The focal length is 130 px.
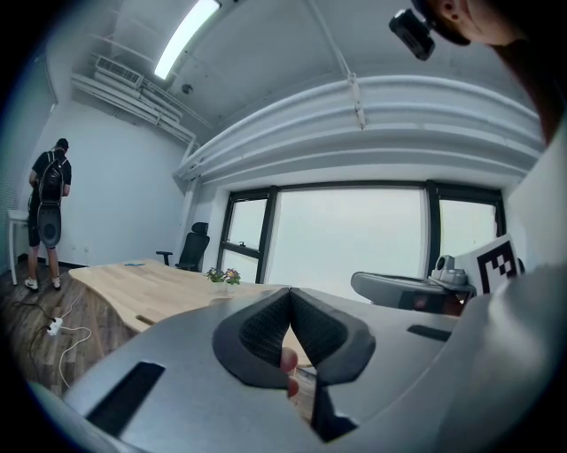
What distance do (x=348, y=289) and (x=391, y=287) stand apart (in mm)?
1236

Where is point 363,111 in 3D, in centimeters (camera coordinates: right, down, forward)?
(49.6, -73.1, 62.7)

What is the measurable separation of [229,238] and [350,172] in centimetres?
188.1

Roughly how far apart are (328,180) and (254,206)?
105.2 cm

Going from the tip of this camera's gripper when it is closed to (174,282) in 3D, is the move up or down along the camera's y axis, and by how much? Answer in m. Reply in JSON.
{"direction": "down", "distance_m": 0.314}

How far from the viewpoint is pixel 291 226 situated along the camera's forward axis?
153.6 cm

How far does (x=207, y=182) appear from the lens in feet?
7.031

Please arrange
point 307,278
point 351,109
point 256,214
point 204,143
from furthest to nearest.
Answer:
point 204,143 > point 256,214 > point 307,278 > point 351,109

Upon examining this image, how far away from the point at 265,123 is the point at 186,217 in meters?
2.048

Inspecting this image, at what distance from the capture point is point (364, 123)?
70.9cm

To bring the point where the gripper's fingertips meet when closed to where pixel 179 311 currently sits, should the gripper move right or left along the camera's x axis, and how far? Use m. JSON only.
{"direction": "left", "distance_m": 0.468}

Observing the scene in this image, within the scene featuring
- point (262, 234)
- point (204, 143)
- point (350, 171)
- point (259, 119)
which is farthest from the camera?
point (204, 143)

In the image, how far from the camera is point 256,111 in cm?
162.3

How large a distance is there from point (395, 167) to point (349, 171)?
14.74 inches

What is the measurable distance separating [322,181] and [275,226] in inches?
29.54

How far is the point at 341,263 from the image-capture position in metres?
1.201

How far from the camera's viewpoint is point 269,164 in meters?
1.410

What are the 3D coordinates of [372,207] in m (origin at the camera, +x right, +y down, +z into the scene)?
(0.813, -0.165, 1.127)

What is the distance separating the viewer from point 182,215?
6.636ft

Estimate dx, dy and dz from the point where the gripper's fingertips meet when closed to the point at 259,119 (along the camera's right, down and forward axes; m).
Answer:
(-0.212, -0.855, 0.744)

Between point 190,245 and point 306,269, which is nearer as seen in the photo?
point 306,269

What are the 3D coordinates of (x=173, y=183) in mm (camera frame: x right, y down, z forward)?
(-2162, -796, 2061)

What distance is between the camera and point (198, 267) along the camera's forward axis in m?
1.516

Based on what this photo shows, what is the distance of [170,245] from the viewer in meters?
2.099

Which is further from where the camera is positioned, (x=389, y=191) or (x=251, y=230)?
(x=251, y=230)

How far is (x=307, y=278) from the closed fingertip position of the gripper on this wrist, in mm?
1348
